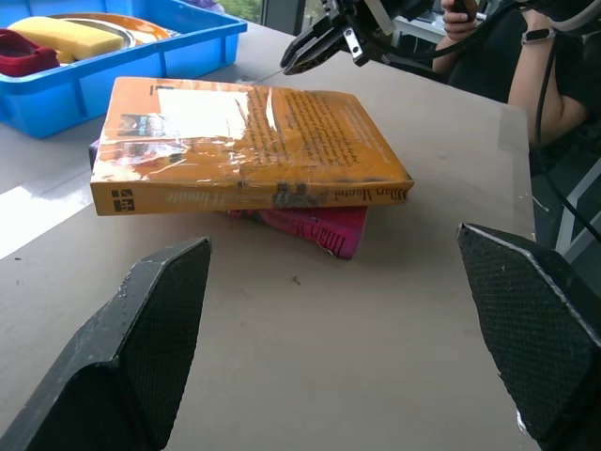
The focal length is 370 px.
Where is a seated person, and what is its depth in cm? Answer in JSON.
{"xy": [526, 46], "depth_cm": 79.2}
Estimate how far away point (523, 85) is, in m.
0.807
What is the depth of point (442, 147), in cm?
40.1
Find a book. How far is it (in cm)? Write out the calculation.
Pixel: (244, 146)
Endpoints: (98, 147), (382, 136)
Apparent size = √((382 − 98)² + (147 − 136)²) = 284 px
True size ≈ 20.5 cm
Distance from the camera = focal length × true size ÷ apparent size = 370 × 20.5 ÷ 284 = 26.7 cm
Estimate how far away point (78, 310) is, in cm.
18.6
